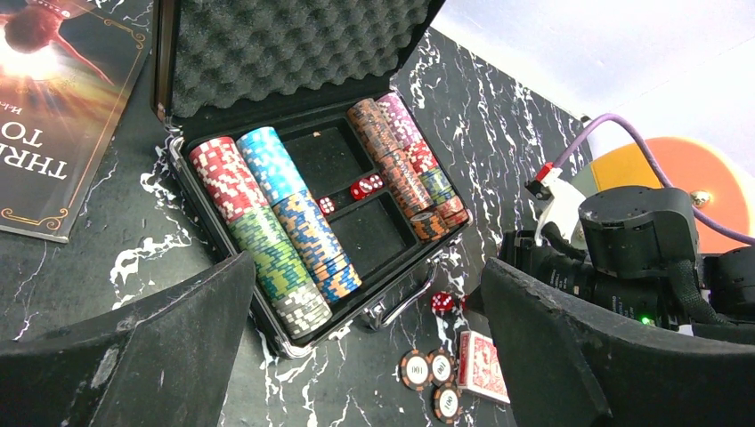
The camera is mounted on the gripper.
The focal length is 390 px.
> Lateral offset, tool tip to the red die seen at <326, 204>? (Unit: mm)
left 41
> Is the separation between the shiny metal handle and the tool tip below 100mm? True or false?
False
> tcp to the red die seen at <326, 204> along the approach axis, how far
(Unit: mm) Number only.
172
